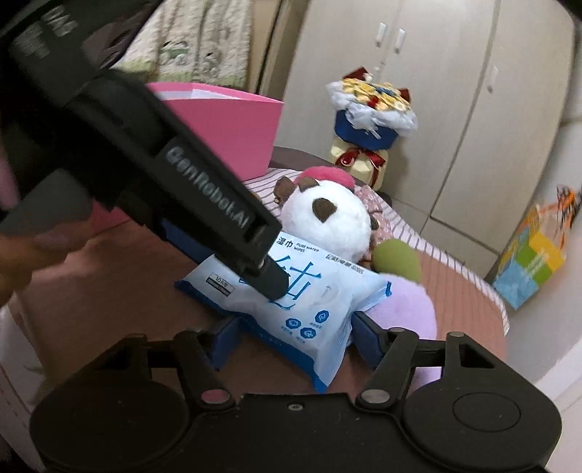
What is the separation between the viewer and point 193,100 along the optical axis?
207 millimetres

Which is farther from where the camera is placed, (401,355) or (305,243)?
(305,243)

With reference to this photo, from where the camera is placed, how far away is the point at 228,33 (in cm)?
86.1

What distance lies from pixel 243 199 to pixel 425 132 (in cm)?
96.6

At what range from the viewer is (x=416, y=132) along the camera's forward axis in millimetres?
821

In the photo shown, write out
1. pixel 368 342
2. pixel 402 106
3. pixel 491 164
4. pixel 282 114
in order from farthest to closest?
1. pixel 282 114
2. pixel 491 164
3. pixel 402 106
4. pixel 368 342

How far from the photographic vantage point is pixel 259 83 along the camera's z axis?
767mm

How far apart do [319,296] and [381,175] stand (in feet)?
2.515

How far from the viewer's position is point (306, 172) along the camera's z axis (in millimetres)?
280

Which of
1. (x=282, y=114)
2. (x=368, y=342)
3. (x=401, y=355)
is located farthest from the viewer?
(x=282, y=114)

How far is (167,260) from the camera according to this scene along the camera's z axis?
7.66 inches

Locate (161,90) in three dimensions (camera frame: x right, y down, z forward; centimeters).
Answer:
(-21.6, -27.1, 33.9)

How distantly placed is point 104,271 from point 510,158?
1108 millimetres

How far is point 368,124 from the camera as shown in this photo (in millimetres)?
649

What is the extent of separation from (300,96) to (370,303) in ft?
3.402

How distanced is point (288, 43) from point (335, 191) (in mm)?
1253

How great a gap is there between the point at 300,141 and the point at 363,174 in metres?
0.381

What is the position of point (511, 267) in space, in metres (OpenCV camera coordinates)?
(0.529, 0.024, 0.505)

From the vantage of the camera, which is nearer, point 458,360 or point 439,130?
point 458,360

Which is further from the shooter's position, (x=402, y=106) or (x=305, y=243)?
(x=402, y=106)

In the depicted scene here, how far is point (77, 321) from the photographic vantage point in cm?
12.6

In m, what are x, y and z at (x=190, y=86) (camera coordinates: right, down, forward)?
(-0.183, -0.298, 0.379)

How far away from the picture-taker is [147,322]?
146mm
